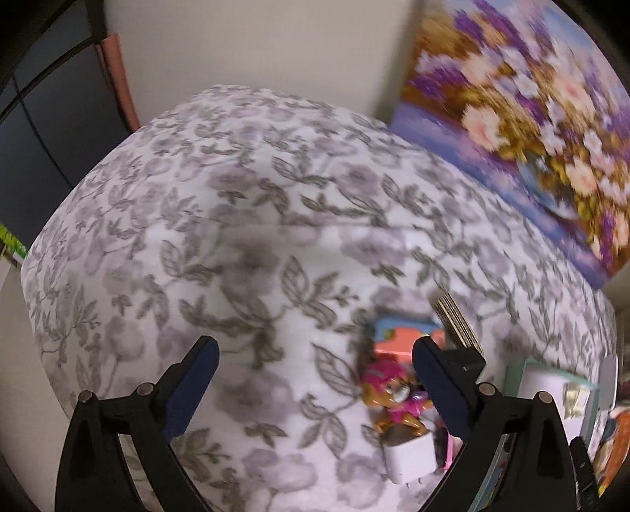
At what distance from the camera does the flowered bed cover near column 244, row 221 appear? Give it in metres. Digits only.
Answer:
0.263
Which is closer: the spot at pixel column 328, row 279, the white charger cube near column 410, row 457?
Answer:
white charger cube near column 410, row 457
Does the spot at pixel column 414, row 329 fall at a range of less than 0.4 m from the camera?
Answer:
yes
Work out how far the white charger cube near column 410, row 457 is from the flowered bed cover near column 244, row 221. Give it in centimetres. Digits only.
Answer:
28.7
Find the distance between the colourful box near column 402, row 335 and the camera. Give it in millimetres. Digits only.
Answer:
194
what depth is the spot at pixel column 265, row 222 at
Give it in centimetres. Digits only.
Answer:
26.3
